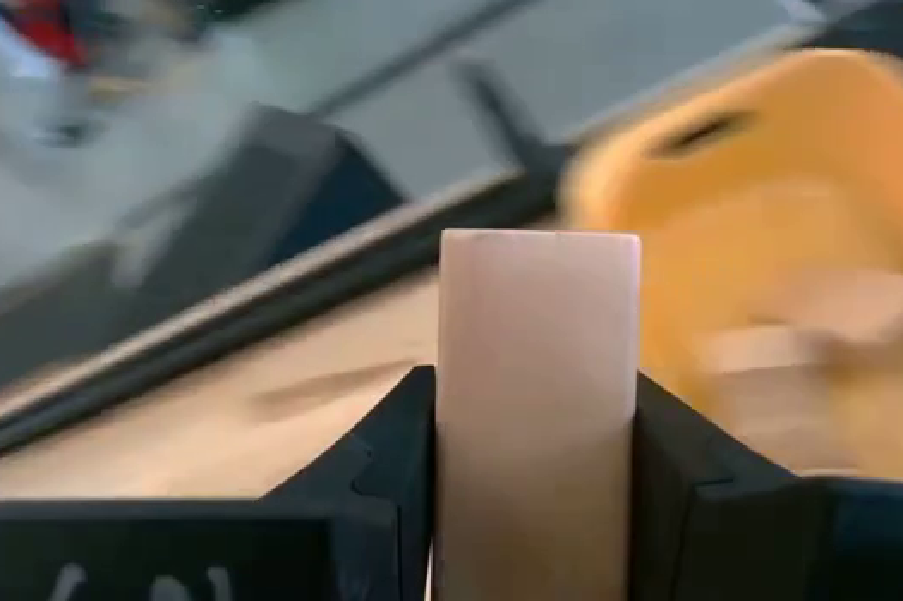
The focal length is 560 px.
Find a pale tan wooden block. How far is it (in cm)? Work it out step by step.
Location: (539, 361)
Edge pixels: (436, 414), (631, 417)
Size in the image = √((631 − 436)² + (417 − 414)²) = 195 px
Real size ≈ 2.9 cm
Distance = focal length × real size ÷ size in the image = 560 × 2.9 ÷ 195 = 8.3 cm
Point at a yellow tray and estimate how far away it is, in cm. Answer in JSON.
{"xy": [788, 188], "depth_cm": 20.2}
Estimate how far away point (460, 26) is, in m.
1.796
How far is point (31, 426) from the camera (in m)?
0.366
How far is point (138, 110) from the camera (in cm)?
272.8
